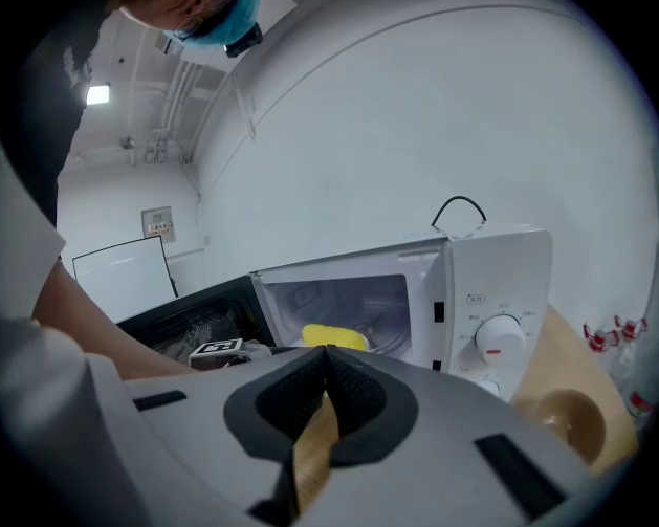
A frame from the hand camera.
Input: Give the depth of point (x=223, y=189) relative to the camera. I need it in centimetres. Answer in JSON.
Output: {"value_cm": 128.3}
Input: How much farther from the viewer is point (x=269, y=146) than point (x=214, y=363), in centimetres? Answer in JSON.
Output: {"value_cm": 69.7}
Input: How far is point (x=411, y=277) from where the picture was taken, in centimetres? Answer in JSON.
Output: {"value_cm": 13.6}
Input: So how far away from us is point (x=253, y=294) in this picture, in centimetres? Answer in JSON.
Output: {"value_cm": 28.4}
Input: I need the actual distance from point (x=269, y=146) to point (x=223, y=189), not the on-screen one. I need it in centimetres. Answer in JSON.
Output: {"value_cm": 77.0}
